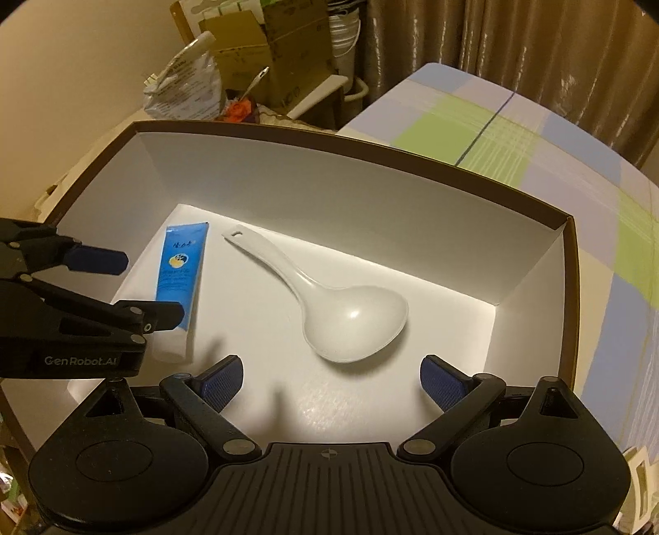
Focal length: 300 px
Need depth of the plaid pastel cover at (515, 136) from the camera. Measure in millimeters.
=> 319 mm
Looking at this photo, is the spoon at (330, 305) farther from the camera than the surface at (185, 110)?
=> No
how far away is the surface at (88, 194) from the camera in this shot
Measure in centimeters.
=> 19.3 cm
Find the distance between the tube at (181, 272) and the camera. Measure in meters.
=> 0.248 m
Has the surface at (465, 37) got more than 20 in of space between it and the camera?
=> Yes
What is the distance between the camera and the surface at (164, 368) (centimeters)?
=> 22.2 cm
